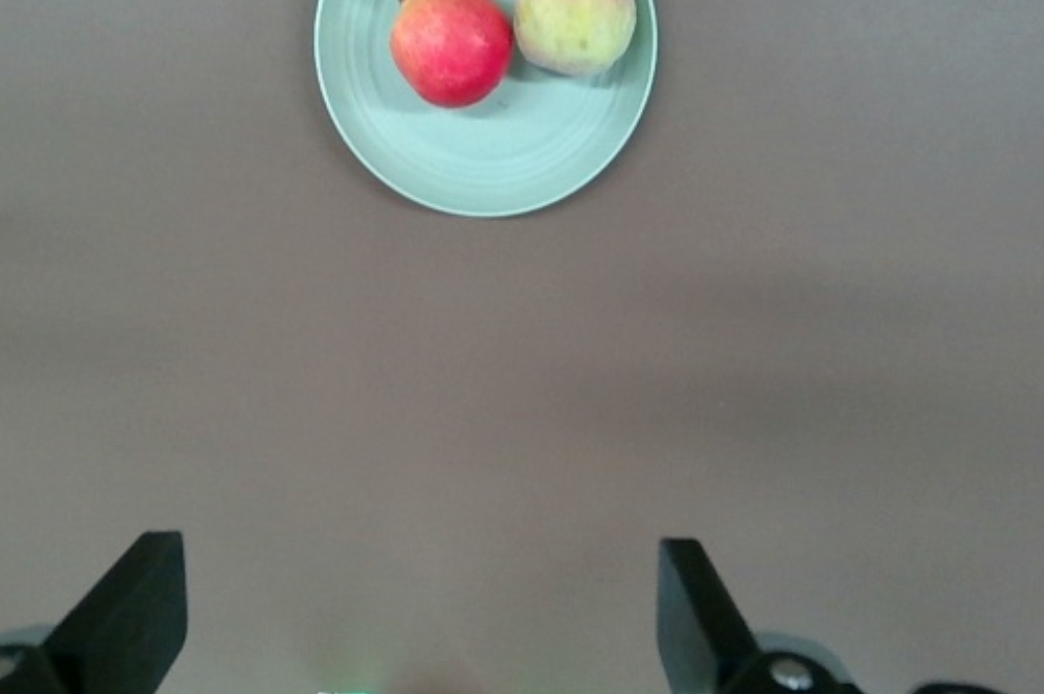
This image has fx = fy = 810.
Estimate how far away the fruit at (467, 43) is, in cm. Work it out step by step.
Physical span ≈ 7.4 cm
Opposite edges: (389, 43), (512, 43)
Span in the image = 512 - 389 = 123 px
Depth = focal length × physical span / span in the image = 810 × 7.4 / 123 = 48.7 cm
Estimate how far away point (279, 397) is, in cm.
61.3
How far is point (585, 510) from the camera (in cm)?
62.7
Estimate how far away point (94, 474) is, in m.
0.63
